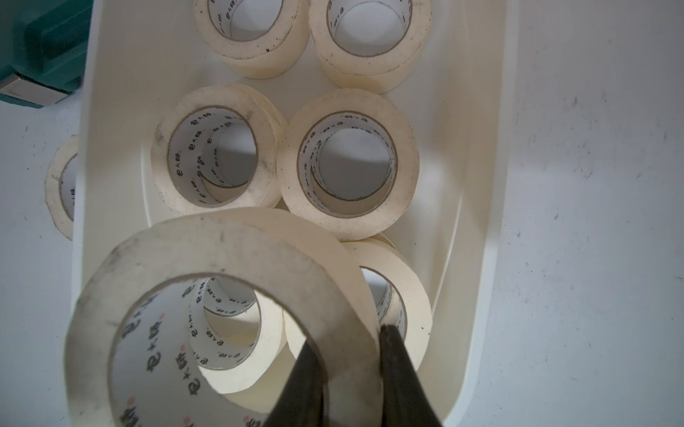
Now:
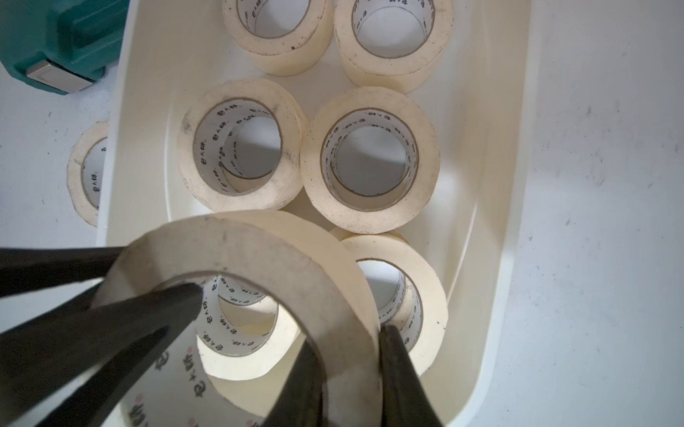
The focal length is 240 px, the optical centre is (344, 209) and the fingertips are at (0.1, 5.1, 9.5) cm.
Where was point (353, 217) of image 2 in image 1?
[333, 224]
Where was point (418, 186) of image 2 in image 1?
[397, 190]
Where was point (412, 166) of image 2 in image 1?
[392, 168]
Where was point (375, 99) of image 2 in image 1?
[350, 101]
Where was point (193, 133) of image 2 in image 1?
[167, 145]
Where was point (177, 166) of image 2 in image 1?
[152, 180]
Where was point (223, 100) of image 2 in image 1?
[195, 109]
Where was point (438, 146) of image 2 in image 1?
[416, 147]
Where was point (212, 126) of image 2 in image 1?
[186, 136]
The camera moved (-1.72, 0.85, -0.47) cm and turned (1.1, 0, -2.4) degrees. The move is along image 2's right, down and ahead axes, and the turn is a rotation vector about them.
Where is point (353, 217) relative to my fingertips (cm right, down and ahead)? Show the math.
In image 1: (333, 224)
Lens distortion: small
With the camera's turn undone = (333, 224) rotated by (-1.1, 0, 2.4) degrees = (332, 228)
Parallax in x = 332 - 353 = -21 px
Pixels from centre = 332 - 344 = -12 px
Depth = (focal length × move right - pixels from centre × move ahead) / parallax = (240 × (-1.72) - (-12) × (-0.47)) / (-21) = (-412.8 - 5.64) / (-21) = -418.44 / (-21) = 19.9 cm
Right of the camera = (x - centre x) × depth / focal length = (353 - 344) × 19.9 / 240 = 0.7 cm
Down from the camera = (y - centre y) × depth / focal length = (217 - 209) × 19.9 / 240 = 0.7 cm
Offset = (right, down, depth) - fingertips = (0.7, 0.7, 19.9) - (0.1, 5.1, 9.5) = (0.6, -4.4, 10.4) cm
Between the fingers? no
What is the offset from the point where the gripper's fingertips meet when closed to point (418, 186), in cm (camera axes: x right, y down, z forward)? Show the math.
In image 1: (397, 190)
Lens distortion: small
With the camera's turn undone = (397, 190) rotated by (-1.1, 0, 2.4) degrees = (398, 197)
Parallax in x = 398 - 418 = -20 px
Pixels from centre = 398 - 344 = 54 px
Depth = (focal length × move right - pixels from centre × move ahead) / parallax = (240 × (-1.72) - 54 × (-0.47)) / (-20) = (-412.8 - (-25.38)) / (-20) = -387.42 / (-20) = 19.4 cm
Right of the camera ≈ 6.0 cm
Down from the camera ≈ -1.7 cm
Offset = (right, down, depth) - fingertips = (6.0, -1.7, 19.4) - (0.1, 5.1, 9.5) = (5.9, -6.8, 9.9) cm
Between the fingers? no
